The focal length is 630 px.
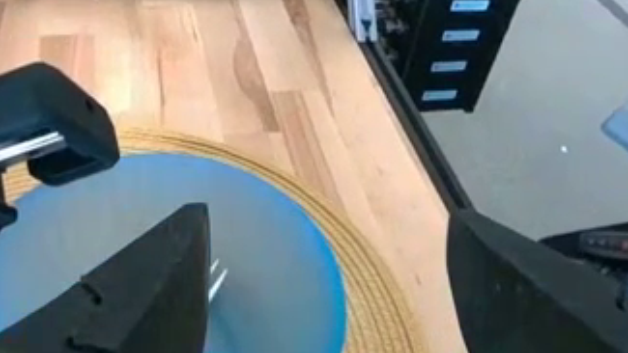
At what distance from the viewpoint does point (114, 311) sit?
6.8cm

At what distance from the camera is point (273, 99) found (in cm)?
48.9

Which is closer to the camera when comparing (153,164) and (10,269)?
(10,269)

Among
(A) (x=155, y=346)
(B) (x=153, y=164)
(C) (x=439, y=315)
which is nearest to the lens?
(A) (x=155, y=346)

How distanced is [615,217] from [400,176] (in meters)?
1.369

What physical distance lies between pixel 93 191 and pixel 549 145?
1.658 m

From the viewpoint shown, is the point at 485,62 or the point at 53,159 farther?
the point at 485,62

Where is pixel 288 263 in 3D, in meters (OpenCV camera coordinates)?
(-0.013, 0.044, 0.322)

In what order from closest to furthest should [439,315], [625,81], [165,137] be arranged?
[439,315], [165,137], [625,81]

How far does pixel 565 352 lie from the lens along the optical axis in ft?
0.244

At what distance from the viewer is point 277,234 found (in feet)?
1.071

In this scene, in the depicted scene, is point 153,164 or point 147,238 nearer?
point 147,238

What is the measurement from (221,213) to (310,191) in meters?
0.099

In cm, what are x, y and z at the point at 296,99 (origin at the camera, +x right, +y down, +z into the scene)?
(-1.4, -6.2, 49.3)

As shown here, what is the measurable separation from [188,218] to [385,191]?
0.345m

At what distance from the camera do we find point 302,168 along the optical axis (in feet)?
1.444

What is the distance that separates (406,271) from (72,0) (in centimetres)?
38.0

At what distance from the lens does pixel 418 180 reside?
0.450m

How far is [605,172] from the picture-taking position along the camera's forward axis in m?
1.743

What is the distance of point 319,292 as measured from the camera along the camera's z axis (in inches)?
11.88

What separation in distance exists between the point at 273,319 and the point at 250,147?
15.8 cm

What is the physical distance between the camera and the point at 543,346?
3.09 inches

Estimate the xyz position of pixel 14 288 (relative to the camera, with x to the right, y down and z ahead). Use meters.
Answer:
(-0.143, 0.053, 0.294)
